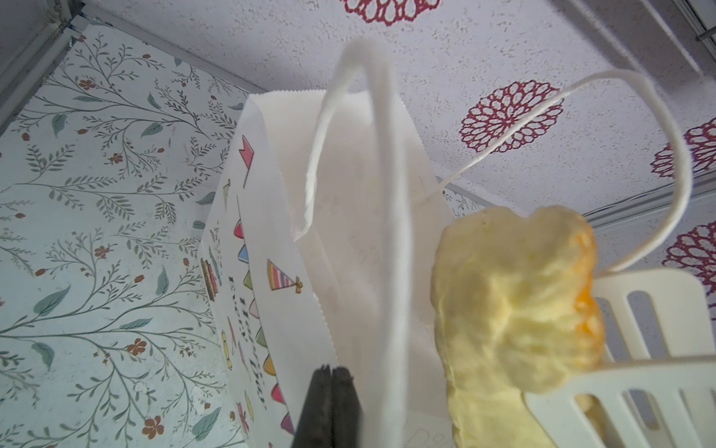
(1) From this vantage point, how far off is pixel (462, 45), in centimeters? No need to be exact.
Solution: 45 cm.
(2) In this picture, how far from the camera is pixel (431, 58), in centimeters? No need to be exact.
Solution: 47 cm.
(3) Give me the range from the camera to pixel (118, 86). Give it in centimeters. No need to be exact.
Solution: 35 cm.
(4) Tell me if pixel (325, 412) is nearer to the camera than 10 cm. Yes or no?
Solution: Yes.
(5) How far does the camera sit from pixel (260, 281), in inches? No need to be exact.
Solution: 6 in.
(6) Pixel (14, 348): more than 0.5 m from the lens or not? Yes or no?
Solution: No.
